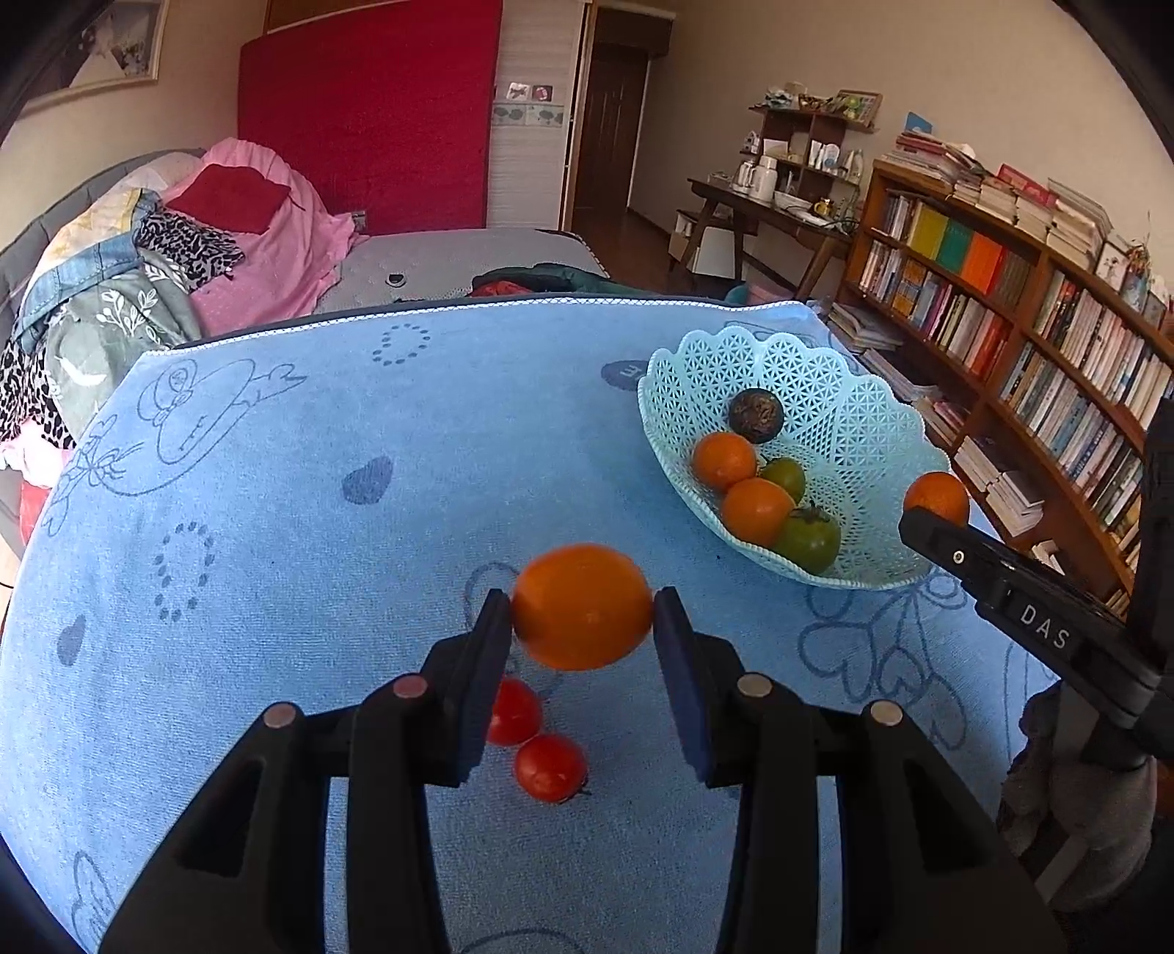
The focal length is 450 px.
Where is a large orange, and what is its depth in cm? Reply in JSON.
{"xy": [580, 601], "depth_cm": 11.4}
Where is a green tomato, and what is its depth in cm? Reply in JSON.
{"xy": [808, 538], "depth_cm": 19.7}
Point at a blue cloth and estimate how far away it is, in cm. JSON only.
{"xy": [275, 514], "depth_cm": 21.5}
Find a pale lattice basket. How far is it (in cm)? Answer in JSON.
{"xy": [862, 445], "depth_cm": 29.1}
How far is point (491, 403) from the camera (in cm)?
30.8
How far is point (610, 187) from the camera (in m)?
4.276
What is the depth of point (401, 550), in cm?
21.7
